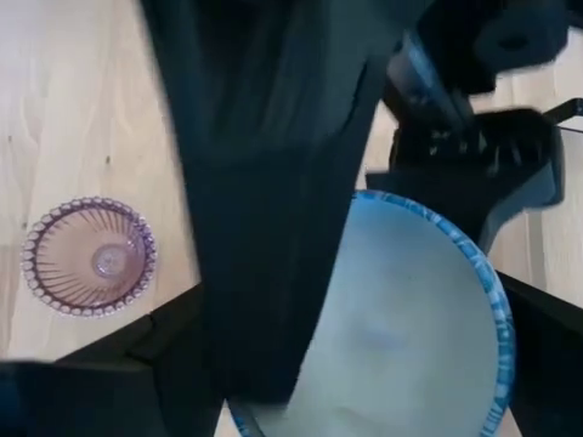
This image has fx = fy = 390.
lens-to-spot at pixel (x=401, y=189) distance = 130 mm
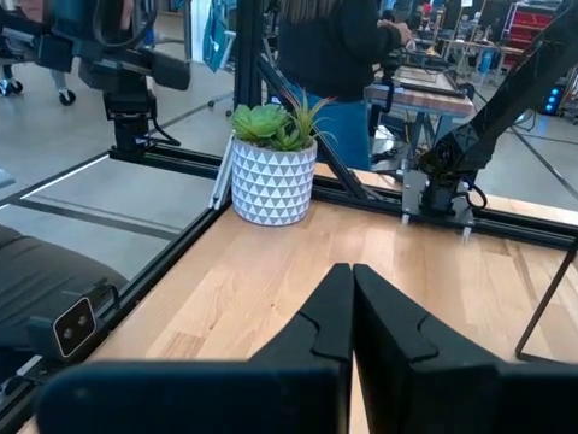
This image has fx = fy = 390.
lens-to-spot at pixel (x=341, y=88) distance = 1313 mm
